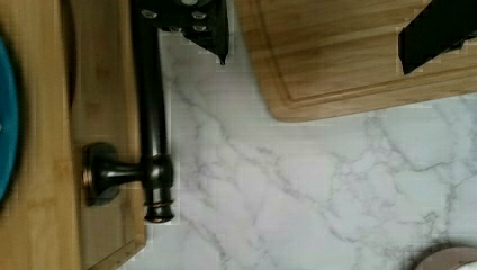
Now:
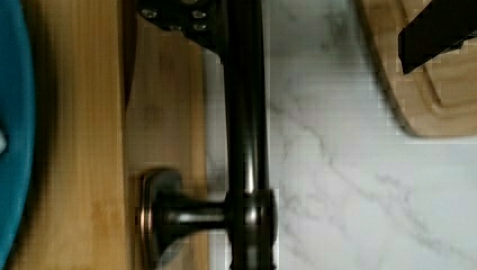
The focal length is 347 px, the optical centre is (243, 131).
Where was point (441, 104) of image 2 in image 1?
[291, 99]
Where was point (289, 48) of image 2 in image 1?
[198, 60]
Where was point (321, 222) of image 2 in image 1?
[221, 180]
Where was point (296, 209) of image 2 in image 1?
[205, 173]
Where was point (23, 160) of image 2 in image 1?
[12, 136]
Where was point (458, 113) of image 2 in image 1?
[303, 104]
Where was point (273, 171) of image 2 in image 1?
[189, 147]
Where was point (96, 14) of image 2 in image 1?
[51, 53]
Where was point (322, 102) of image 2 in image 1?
[221, 98]
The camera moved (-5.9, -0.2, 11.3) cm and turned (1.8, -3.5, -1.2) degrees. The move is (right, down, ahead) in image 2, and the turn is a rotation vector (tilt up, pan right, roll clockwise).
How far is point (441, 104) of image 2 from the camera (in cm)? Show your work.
In image 1: (291, 99)
Lens distortion: small
With the camera's turn undone = (291, 99) rotated by (-1.8, 3.5, 1.2) degrees = (313, 111)
Shift in x = 313 - 441 = -128 px
Pixels from centre = 313 - 243 = 70 px
Depth = (focal length * move right - pixels from centre * move ahead) / shift = (347 * (-5.9) - 70 * 11.3) / (-128) = (-2047.3 - 791) / (-128) = -2838.3 / (-128) = 22.2 cm
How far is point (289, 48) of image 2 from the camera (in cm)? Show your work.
In image 1: (198, 60)
Lens distortion: small
With the camera's turn undone = (198, 60) rotated by (-1.8, 3.5, 1.2) degrees = (221, 71)
Shift in x = 221 - 289 = -68 px
Pixels from centre = 221 - 243 = -22 px
Depth = (focal length * move right - pixels from centre * move ahead) / shift = (347 * (-5.9) - (-22) * 11.3) / (-68) = (-2047.3 - (-248.6)) / (-68) = -1798.7 / (-68) = 26.5 cm
